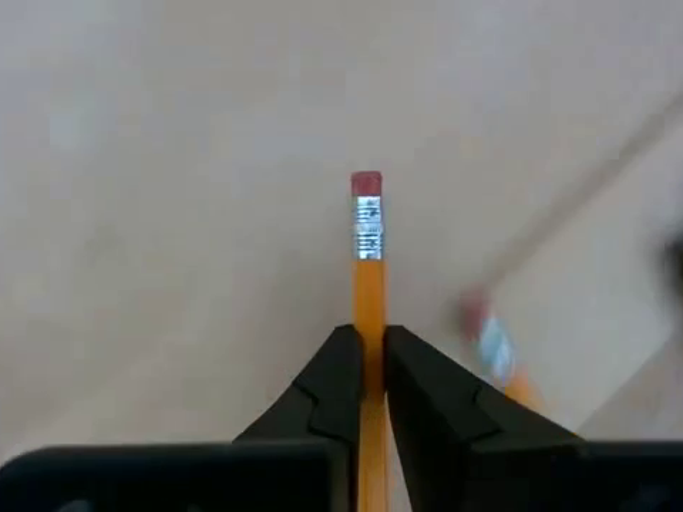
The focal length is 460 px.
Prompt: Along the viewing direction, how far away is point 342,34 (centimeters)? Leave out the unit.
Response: 13.0

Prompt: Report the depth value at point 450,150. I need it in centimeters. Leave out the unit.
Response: 13.1

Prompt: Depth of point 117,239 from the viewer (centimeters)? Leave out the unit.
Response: 11.9

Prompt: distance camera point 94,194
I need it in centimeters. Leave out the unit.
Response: 12.0

